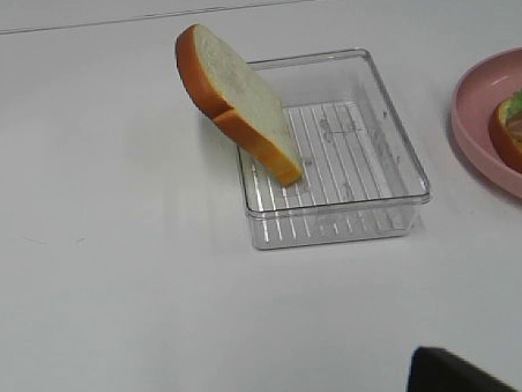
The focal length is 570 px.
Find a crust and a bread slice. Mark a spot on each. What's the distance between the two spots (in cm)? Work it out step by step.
Crust: pixel (201, 93), depth ≈ 41.8 cm
Bread slice: pixel (224, 87), depth ≈ 43.3 cm
Gap across the image ≈ 2.0 cm
Depth gap = 43.3 − 41.8 = 1.5 cm
Distance = √(gap across the image² + depth gap²) = √(2.0² + 1.5²) = 2.5 cm
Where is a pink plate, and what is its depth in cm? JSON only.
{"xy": [492, 81], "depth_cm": 52.9}
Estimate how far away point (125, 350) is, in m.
0.402
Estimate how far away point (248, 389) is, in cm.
37.5
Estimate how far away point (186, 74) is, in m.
0.421
